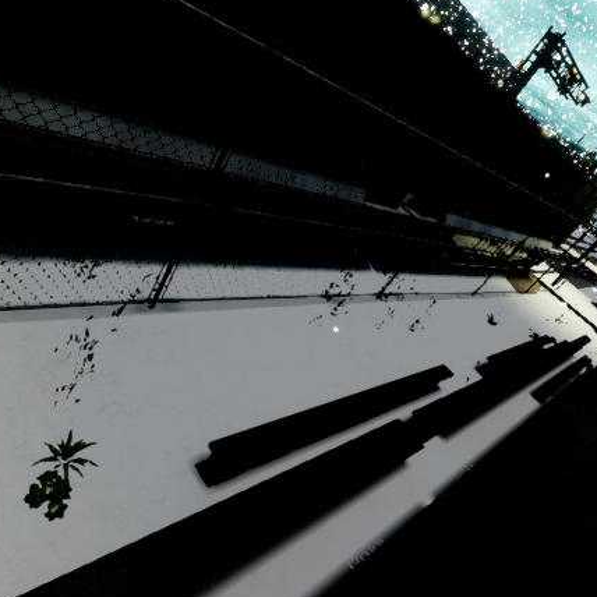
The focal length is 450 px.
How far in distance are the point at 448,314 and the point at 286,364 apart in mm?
6231

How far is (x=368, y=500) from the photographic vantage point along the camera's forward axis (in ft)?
15.9

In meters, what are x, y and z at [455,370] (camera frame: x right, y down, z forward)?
(3.04, 1.41, 8.63)

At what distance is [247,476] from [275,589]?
1.00 meters

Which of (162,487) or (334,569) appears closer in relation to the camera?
(162,487)

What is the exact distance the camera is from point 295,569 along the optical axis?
3.78m

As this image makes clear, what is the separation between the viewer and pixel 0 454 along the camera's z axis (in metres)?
3.27

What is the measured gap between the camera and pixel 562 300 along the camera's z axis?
19856 millimetres

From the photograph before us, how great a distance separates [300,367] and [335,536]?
229 cm

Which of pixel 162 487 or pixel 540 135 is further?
pixel 540 135

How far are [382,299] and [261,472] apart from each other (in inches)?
226

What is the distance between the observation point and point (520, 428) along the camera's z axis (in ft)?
24.7

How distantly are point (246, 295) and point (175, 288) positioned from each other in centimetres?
118

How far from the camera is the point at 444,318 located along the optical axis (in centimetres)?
1048

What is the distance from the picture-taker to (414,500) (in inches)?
206

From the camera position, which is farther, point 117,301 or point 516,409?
point 516,409

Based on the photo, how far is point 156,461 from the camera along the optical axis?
12.7ft

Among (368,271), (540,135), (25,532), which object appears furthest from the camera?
(540,135)

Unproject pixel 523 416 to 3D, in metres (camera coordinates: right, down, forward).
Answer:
(4.39, 2.31, 8.66)

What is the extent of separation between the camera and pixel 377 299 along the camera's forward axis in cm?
922

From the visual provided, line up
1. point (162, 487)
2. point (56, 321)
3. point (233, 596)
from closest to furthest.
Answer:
1. point (233, 596)
2. point (162, 487)
3. point (56, 321)

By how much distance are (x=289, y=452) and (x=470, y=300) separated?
9.55m

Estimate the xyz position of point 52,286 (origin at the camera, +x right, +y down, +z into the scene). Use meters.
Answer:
(-2.57, -0.12, 4.65)
